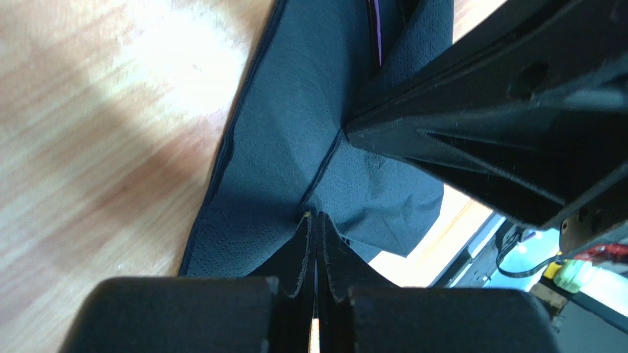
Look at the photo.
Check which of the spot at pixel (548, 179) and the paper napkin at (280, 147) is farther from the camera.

the paper napkin at (280, 147)

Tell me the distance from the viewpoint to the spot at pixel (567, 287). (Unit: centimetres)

around 339.9 centimetres

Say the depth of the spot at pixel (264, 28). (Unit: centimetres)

around 10.0 centimetres

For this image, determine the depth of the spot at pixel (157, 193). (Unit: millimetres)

around 102 millimetres

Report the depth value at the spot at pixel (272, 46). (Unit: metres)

around 0.102 metres

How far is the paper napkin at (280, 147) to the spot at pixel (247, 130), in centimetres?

around 1.6 centimetres

